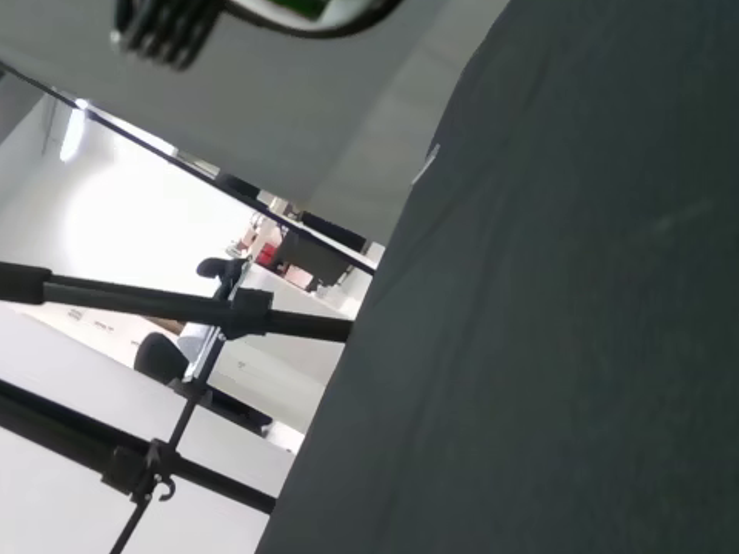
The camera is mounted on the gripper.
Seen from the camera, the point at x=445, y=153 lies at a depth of 72.5 cm.
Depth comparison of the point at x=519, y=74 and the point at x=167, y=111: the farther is the point at x=167, y=111.
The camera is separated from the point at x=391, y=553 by 35.1 cm.
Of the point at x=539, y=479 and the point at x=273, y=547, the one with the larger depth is the point at x=273, y=547.
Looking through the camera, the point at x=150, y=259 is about 740.9 cm away.
